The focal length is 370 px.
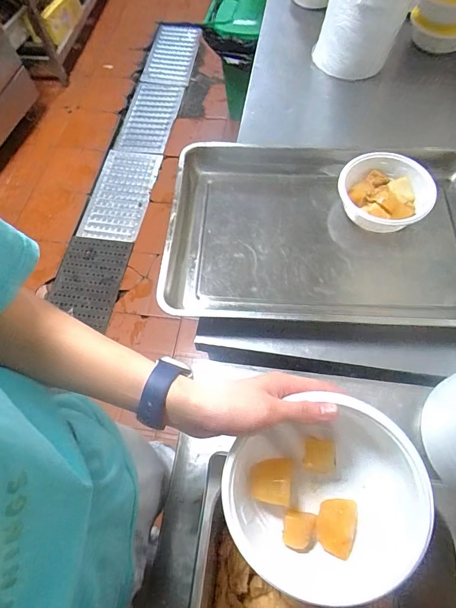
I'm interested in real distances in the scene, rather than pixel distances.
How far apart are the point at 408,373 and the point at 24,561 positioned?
1.798 feet

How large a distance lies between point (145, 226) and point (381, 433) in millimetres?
1667

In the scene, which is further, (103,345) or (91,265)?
(91,265)

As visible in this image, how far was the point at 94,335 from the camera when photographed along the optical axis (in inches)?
13.42

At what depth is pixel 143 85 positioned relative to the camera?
99.16 inches

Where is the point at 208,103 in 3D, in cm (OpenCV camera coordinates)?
(-12.4, -124.9, 232.6)

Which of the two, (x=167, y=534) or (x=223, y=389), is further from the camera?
(x=167, y=534)

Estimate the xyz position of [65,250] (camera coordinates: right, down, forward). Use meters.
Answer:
(-0.755, -0.247, 1.734)

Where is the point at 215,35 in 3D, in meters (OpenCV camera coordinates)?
(-0.063, -1.309, 1.819)

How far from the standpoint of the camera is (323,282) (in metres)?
0.669

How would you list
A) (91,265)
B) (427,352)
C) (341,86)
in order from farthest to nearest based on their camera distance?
(91,265) > (341,86) > (427,352)

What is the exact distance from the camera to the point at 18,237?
0.313 m

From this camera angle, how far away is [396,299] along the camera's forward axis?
650mm

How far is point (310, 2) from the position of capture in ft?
3.570

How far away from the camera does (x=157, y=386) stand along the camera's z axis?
1.041ft

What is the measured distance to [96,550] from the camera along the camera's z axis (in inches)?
12.78

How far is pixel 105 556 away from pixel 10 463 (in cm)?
17.2

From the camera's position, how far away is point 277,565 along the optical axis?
0.332m

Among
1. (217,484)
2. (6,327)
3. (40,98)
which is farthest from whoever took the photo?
(40,98)

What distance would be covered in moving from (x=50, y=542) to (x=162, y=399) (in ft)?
0.399

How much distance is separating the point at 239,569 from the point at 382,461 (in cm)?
23.5

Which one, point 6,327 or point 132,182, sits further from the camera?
point 132,182
